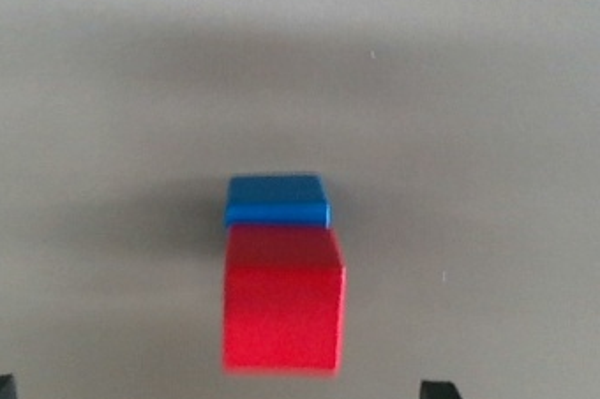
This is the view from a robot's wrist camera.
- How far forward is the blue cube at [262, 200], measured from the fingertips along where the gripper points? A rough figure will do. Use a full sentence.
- For the fingertips to be even with the blue cube at [262, 200], the arm must advance 17 cm.
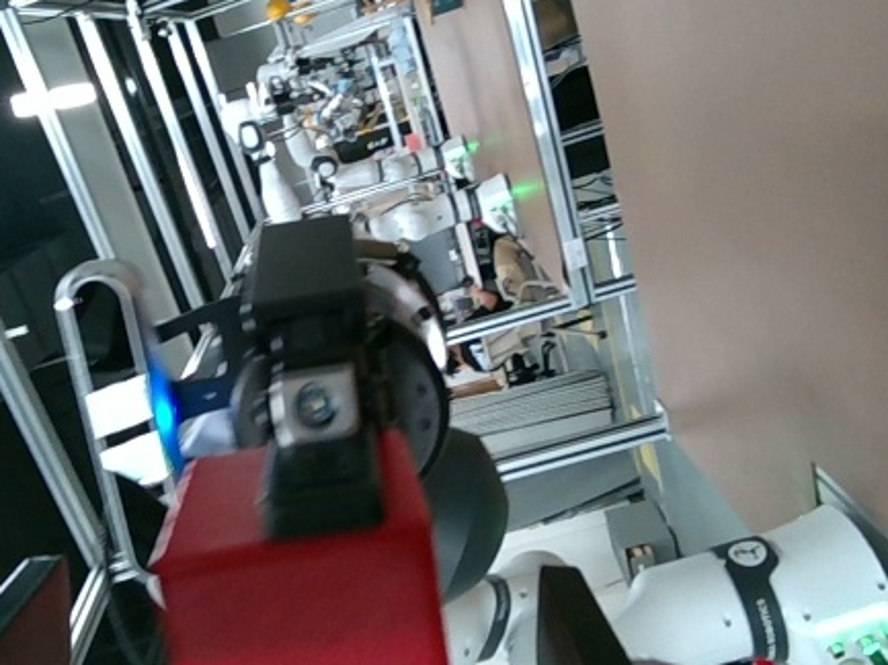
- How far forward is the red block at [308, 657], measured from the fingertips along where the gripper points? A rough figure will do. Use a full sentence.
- For the fingertips to be even with the red block at [308, 657], the arm must advance 2 cm.
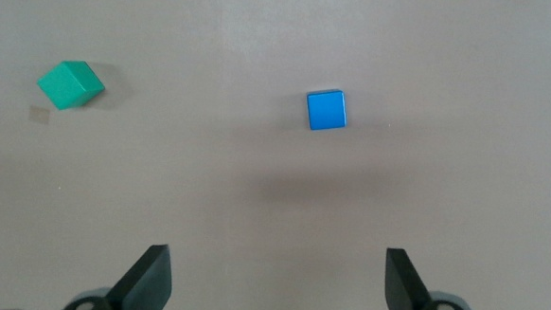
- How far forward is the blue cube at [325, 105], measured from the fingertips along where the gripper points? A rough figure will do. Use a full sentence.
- For the fingertips to be even with the blue cube at [325, 105], the arm must advance 35 cm.
